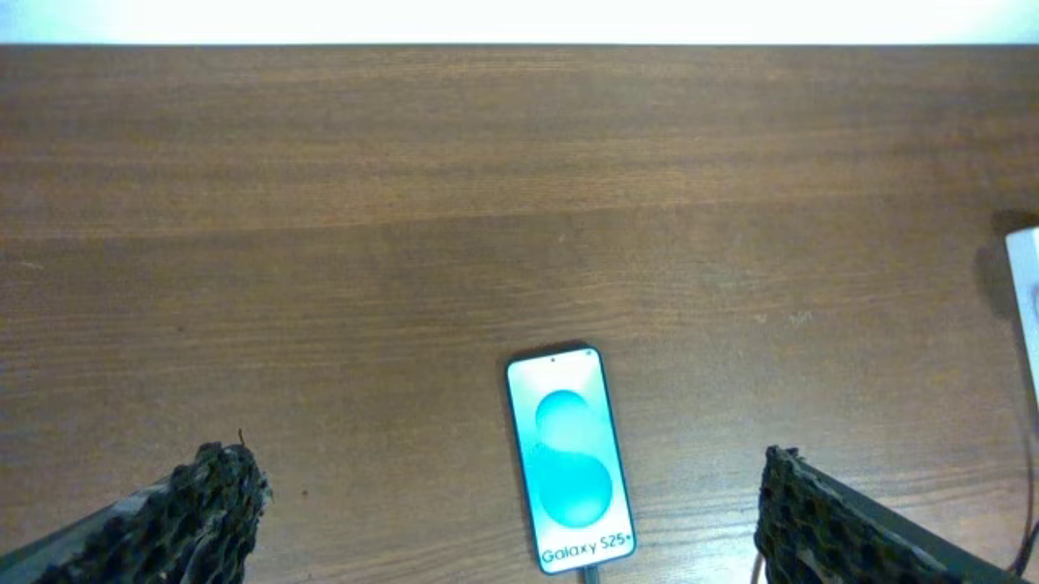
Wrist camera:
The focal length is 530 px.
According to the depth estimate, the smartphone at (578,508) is 39.2 cm from the camera.
